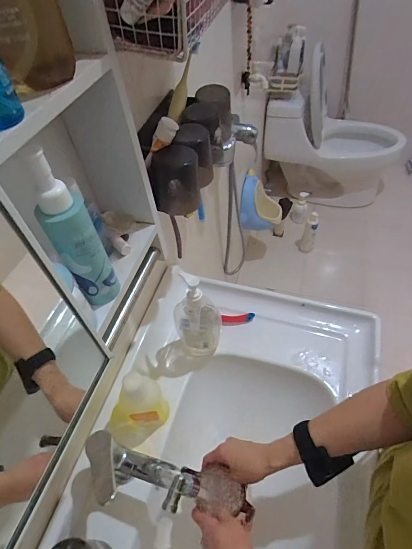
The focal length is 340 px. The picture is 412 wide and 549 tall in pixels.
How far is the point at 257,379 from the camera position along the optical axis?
0.689 m

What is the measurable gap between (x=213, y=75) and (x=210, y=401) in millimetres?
1033

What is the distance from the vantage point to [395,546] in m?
0.333

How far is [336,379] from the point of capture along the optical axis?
0.659 meters

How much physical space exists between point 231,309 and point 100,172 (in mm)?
426

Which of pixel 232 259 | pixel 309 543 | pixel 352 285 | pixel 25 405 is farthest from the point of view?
pixel 352 285

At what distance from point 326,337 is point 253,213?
3.195ft

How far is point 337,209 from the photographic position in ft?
6.512

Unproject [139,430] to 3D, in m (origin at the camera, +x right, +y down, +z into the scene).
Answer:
(-0.119, 0.279, 0.612)

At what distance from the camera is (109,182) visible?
1.447ft

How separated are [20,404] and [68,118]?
56.4 centimetres

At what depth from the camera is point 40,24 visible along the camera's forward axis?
0.828ft

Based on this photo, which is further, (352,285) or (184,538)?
(352,285)

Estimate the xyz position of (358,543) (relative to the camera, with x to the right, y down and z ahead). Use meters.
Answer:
(0.226, 0.399, 0.507)

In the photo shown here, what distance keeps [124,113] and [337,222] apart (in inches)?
70.54

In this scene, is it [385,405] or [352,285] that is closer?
[385,405]

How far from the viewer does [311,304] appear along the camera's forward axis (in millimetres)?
729

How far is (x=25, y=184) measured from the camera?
281 millimetres

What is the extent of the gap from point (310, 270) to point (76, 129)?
1.588m

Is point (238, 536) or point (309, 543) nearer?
point (238, 536)

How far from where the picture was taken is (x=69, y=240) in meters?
0.315

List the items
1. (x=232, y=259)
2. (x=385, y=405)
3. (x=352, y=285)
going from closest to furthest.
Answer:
(x=385, y=405), (x=232, y=259), (x=352, y=285)

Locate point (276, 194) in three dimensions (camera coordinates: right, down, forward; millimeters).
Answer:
(416, -473, 2030)
